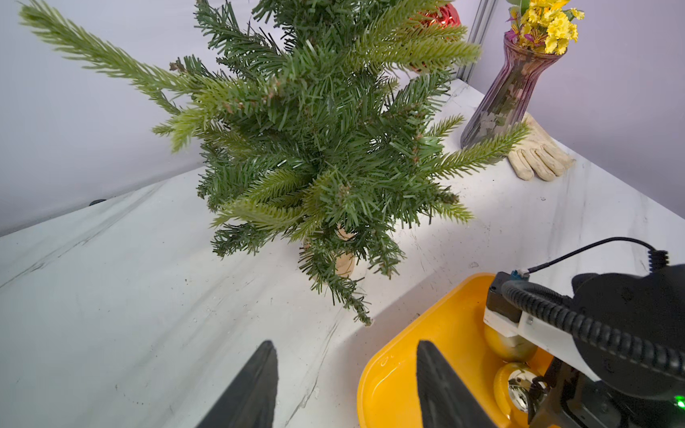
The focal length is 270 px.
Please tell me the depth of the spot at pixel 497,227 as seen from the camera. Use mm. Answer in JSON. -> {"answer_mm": 469}
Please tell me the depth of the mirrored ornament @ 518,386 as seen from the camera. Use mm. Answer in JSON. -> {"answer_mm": 297}
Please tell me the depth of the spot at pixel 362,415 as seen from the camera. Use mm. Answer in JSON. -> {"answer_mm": 280}
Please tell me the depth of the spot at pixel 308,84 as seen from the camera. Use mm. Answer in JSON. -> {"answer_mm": 157}
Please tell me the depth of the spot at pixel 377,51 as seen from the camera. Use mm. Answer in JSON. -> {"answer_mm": 171}
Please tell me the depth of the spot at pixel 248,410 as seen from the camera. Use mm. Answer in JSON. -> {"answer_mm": 69}
